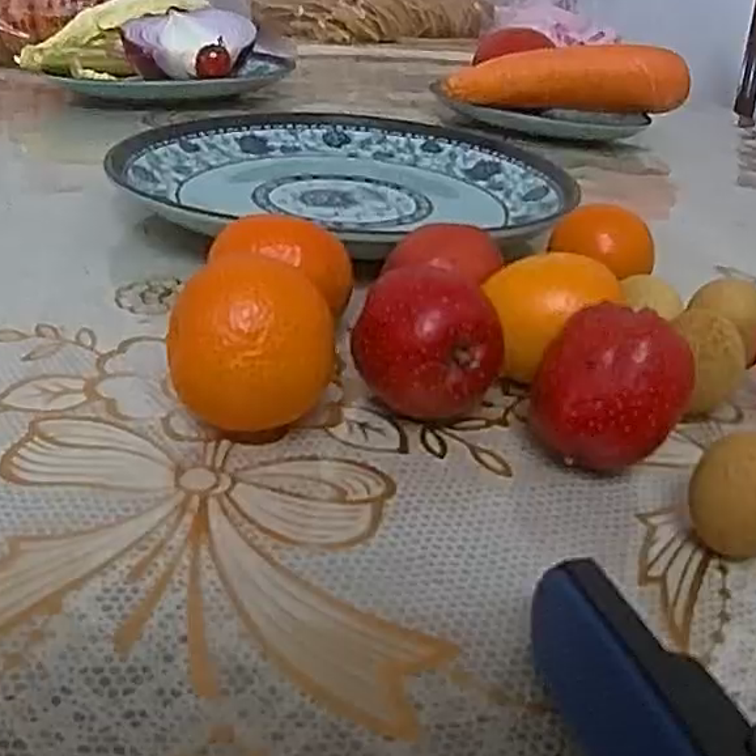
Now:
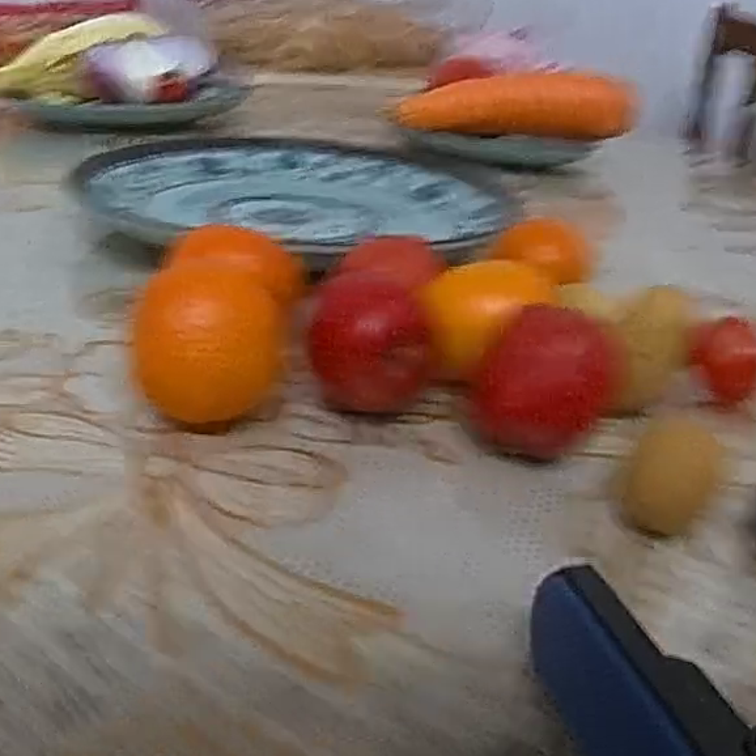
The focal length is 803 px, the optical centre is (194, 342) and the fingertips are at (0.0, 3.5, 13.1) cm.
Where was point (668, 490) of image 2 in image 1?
[737, 508]
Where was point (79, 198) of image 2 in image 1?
[120, 179]
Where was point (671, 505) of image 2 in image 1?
[740, 524]
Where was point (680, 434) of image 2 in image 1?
[749, 443]
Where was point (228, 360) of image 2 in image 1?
[272, 366]
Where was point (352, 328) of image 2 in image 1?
[404, 328]
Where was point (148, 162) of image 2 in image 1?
[191, 141]
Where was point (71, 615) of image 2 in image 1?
[100, 650]
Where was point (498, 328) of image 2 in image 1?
[560, 327]
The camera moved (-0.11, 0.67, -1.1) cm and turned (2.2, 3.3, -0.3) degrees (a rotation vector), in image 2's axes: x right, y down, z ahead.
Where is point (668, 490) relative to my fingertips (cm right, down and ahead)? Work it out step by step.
Same point in image 1: (737, 508)
Lens distortion: too large to triangulate
Depth ≈ 12.8 cm
Right of the camera ≈ 8.8 cm
Down from the camera ≈ 2.7 cm
Offset = (right, down, depth) - fingertips = (8.8, 2.7, 12.8) - (0.0, 3.5, 13.1) = (8.8, -0.8, -0.3) cm
Between the fingers? no
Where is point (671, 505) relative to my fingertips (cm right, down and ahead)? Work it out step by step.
Same point in image 1: (740, 524)
Lens distortion: too large to triangulate
Depth ≈ 12.8 cm
Right of the camera ≈ 8.9 cm
Down from the camera ≈ 3.0 cm
Offset = (right, down, depth) - fingertips = (8.9, 3.0, 12.8) - (0.0, 3.5, 13.1) = (8.9, -0.5, -0.3) cm
Between the fingers? no
